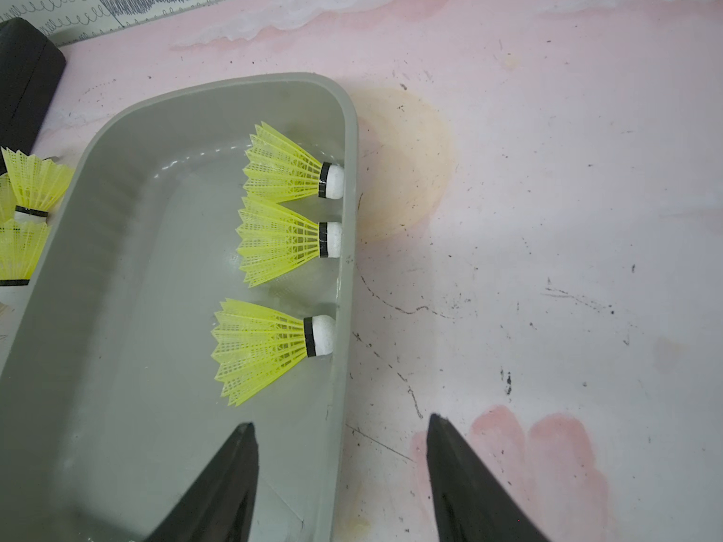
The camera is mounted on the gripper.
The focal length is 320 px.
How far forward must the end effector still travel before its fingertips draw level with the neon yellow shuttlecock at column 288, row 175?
180 mm

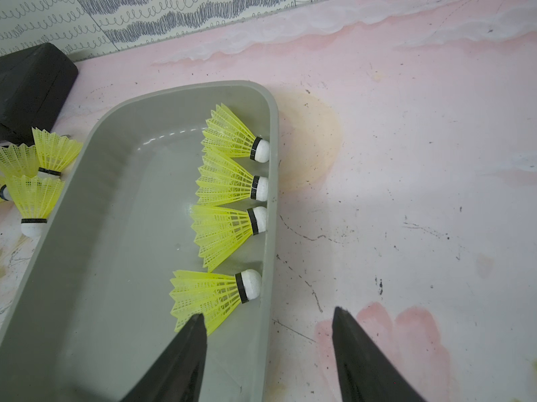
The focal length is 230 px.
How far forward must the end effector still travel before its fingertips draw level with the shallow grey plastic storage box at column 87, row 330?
100 mm

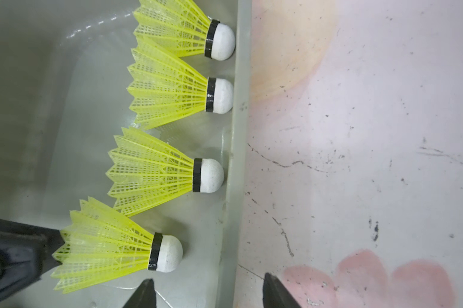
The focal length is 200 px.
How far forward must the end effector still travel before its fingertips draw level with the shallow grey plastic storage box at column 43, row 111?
173 mm

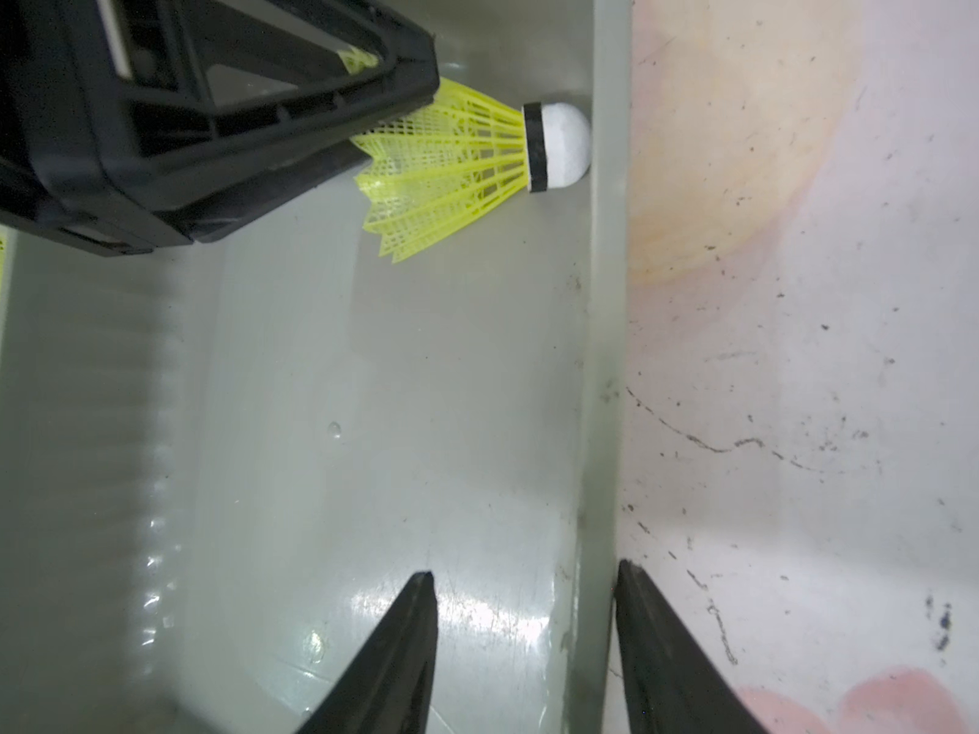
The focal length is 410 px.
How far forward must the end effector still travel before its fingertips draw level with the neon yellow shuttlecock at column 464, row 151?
90 mm

